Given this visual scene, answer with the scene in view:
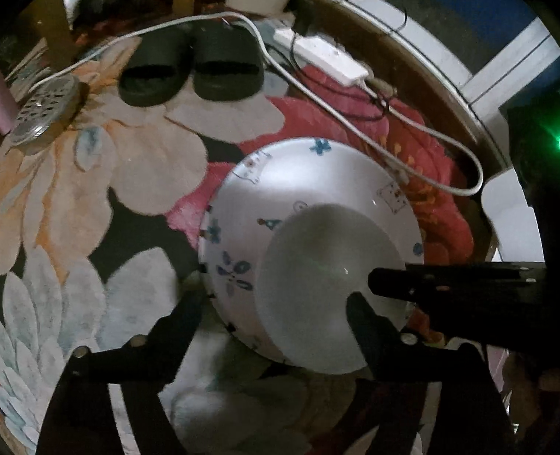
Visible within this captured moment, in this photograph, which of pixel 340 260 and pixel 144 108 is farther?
pixel 144 108

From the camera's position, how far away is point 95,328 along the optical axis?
0.456ft

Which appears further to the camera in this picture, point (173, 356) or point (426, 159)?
point (426, 159)

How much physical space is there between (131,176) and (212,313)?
15.7 centimetres

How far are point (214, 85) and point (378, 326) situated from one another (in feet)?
0.904

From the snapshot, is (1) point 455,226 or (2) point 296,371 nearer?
(2) point 296,371

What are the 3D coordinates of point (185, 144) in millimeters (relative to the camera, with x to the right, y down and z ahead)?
(-100, -89, 216)

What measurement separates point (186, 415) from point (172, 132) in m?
0.288

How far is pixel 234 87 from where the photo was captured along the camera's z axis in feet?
0.754

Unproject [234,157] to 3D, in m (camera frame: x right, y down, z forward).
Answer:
(-0.047, -0.074, 0.227)

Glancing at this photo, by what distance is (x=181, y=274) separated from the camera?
179mm

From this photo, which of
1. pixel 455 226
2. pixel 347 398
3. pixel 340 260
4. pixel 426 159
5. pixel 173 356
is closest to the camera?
pixel 173 356

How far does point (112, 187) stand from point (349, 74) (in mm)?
378

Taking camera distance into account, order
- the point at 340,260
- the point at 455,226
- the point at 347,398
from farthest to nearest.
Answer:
1. the point at 455,226
2. the point at 347,398
3. the point at 340,260

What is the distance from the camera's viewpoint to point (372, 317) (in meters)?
0.088

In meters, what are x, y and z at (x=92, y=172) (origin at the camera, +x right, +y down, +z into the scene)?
(-0.201, -0.062, 0.178)

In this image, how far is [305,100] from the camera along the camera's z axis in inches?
11.21

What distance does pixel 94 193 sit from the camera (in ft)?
0.569

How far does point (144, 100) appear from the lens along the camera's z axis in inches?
8.12

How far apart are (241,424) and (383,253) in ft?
0.638

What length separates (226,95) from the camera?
0.237 m

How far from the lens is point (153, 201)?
19.0 cm

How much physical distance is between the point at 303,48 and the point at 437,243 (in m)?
0.382
